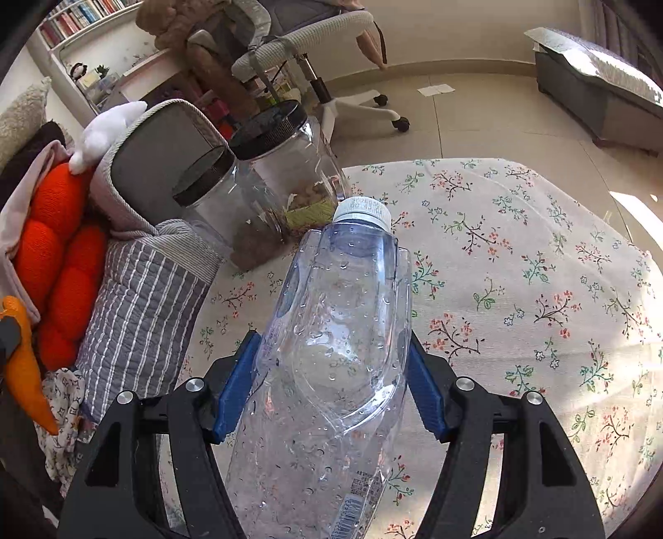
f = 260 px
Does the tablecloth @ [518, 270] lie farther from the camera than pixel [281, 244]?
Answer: no
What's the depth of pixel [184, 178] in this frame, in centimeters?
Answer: It's 27.1 centimeters away.
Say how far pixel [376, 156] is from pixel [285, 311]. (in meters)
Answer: I'd say 0.836 meters.
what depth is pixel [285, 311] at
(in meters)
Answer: Roughly 0.107 meters from the viewpoint.
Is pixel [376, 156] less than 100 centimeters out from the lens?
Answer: yes
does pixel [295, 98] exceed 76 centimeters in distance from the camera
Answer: yes
